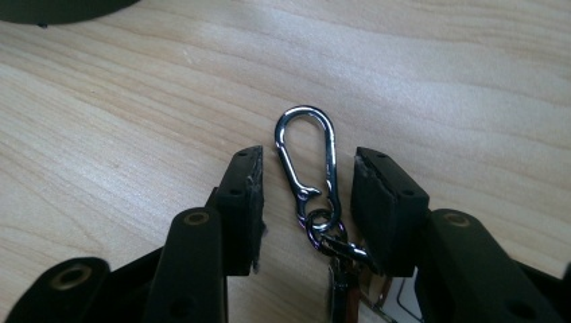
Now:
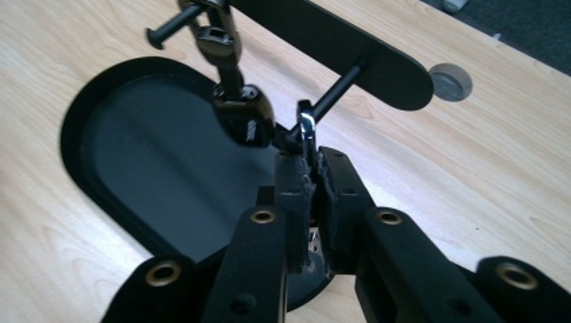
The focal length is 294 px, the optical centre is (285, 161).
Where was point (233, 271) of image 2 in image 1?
on the gripper
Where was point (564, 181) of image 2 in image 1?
out of view
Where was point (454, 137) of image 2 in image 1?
out of view
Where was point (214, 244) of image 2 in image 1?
out of view
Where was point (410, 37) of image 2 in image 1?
out of view
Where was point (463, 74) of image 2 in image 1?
out of view
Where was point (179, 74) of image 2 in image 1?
out of view
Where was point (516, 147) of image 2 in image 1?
out of view
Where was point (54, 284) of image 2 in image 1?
out of view
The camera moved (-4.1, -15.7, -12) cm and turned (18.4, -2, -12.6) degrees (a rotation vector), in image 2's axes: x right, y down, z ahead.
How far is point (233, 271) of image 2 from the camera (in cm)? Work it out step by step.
In image 1: it moves with the camera, so can't triangulate
Depth ~ 5.6 cm
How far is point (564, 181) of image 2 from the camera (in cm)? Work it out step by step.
In image 1: out of view, so can't triangulate
Depth ~ 28.3 cm
